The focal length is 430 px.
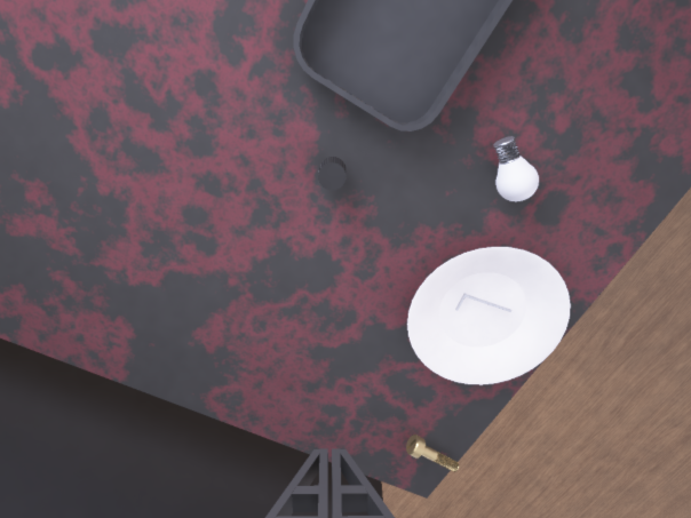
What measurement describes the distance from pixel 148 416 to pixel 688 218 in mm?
1372

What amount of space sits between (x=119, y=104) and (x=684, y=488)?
6.938ft

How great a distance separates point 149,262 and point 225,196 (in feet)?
0.34

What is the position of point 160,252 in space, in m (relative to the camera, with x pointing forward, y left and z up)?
(0.411, 0.177, 0.007)

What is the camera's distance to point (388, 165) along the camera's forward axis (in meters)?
0.38

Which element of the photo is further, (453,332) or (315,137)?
(453,332)

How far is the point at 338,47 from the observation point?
13.29 inches

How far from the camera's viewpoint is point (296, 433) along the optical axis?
1.648ft

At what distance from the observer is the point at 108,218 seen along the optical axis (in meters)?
0.40

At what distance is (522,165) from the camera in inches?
13.82

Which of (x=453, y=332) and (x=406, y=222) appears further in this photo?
(x=453, y=332)

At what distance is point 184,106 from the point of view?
358 millimetres

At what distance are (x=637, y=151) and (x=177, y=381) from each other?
0.50 m

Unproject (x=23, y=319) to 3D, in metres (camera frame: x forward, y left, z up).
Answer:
(0.442, 0.334, -0.063)

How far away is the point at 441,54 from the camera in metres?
0.34

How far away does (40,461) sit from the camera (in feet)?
1.58
